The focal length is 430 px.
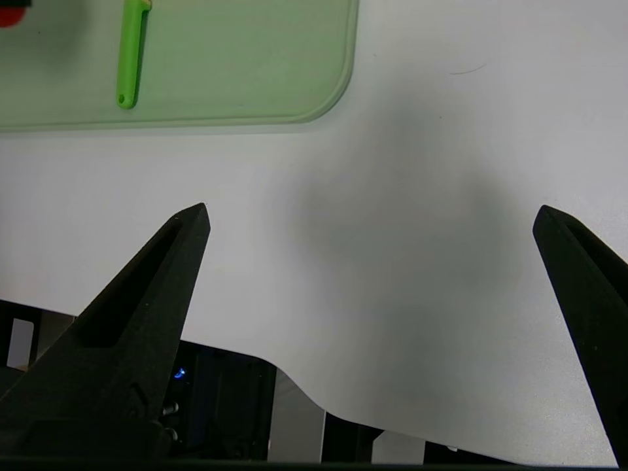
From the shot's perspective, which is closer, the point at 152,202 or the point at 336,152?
the point at 336,152

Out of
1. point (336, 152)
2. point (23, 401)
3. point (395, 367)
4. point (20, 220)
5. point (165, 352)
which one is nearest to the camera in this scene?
point (23, 401)

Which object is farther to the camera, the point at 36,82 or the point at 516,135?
the point at 36,82

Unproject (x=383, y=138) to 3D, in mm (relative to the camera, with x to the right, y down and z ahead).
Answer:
(39, -54, 238)

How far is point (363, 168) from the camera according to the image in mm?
241

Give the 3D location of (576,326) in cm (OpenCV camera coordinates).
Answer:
(6.5, 2.3, 10.1)

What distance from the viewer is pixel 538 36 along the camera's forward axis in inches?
8.26

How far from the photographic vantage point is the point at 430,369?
0.217 m

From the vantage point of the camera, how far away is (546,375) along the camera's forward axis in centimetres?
19.4

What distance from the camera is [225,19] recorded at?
0.944 feet

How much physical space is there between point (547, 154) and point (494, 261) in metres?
0.059

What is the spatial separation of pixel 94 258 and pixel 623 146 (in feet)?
1.110

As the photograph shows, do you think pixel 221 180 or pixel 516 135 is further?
pixel 221 180

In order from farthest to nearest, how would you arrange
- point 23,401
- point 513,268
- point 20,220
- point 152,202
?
point 20,220 → point 152,202 → point 513,268 → point 23,401

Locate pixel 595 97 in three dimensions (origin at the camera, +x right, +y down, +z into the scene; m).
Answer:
(0.135, -0.066, 0.197)

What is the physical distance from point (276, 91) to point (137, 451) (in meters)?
0.238

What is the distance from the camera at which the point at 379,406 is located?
227 mm

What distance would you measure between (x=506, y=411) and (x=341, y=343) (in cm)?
9.0

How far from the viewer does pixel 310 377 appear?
0.804 feet

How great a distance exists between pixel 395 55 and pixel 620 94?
11.4cm

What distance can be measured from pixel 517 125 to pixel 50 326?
511 mm

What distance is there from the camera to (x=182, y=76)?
0.981ft

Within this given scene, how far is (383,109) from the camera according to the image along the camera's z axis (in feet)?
0.786
